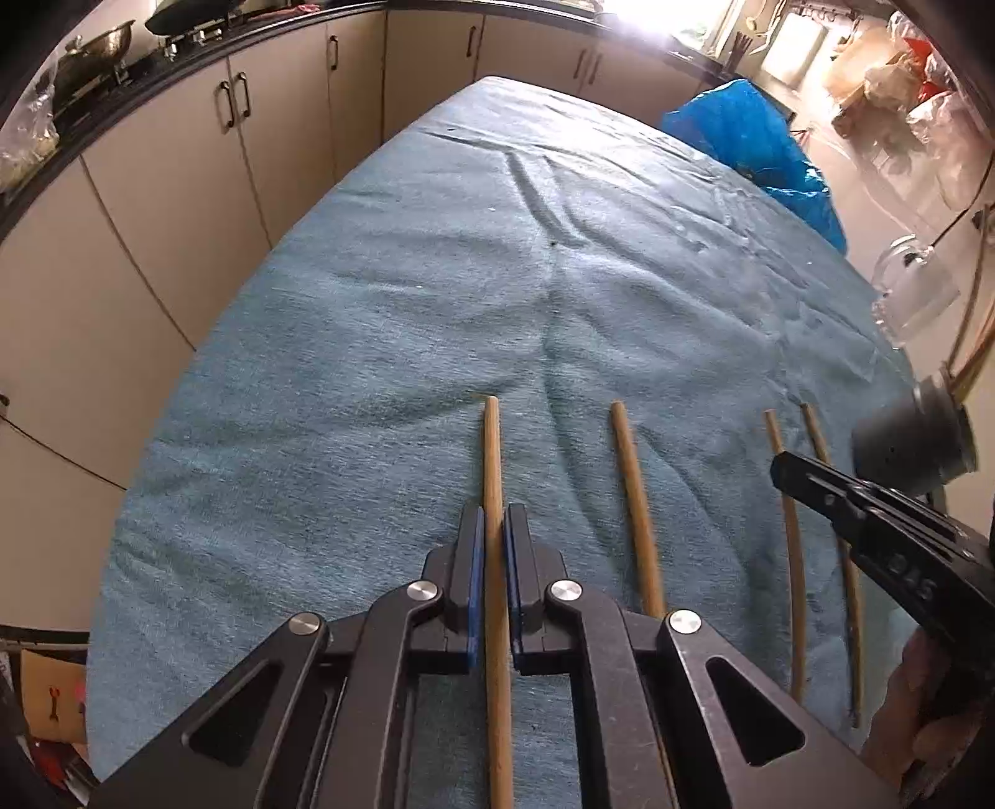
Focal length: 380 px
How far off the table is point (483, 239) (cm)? Its height is 0.0 cm.
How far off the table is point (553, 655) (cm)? It's 5.6 cm up.
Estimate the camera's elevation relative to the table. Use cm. It's 13.1 cm up.
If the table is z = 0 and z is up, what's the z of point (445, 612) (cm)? Its height is 4.3 cm.
